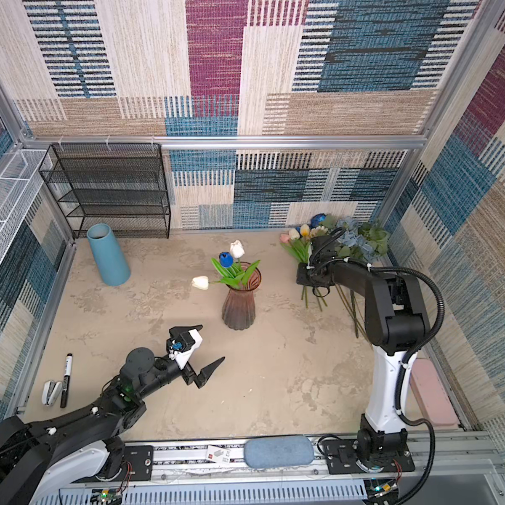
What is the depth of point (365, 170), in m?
1.10
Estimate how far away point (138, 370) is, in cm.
61.7
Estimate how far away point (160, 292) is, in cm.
105.9
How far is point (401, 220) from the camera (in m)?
1.14
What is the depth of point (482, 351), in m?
0.80
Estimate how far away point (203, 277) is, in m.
0.79
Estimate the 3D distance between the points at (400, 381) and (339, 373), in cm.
28.6
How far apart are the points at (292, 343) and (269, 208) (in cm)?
52.4
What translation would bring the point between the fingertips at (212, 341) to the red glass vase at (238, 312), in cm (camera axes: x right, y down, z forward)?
8.4, -3.1, 25.0
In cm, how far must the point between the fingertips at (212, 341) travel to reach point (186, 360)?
10.9
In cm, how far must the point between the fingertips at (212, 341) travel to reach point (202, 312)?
24.4
